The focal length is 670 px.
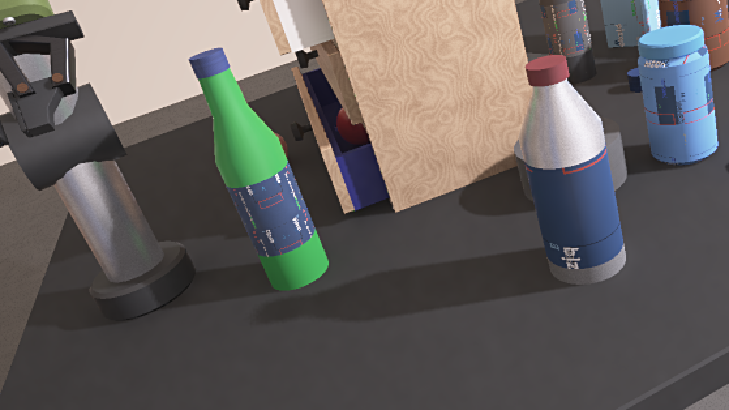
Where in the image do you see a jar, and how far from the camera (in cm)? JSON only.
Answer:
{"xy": [699, 8], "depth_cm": 75.6}

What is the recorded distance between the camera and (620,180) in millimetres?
623

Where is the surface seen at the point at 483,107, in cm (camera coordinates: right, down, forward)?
(12.8, -10.5, 70.5)

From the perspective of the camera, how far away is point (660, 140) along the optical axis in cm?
61.8

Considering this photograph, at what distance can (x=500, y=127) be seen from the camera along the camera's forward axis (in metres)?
0.72

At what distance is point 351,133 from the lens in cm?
88.6

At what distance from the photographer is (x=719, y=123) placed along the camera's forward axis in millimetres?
670

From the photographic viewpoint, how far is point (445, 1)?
2.150 feet

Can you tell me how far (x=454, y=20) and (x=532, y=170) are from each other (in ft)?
0.79

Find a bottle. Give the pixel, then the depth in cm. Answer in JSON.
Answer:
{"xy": [562, 1], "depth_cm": 85.7}

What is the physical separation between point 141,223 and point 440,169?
0.31 metres

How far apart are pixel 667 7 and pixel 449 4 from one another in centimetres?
31.9

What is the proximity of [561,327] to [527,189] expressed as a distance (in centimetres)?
20.5

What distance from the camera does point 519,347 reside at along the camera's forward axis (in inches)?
18.77

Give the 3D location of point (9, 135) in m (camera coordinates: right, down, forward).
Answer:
(-0.312, -0.063, 0.634)

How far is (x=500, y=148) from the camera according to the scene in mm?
726
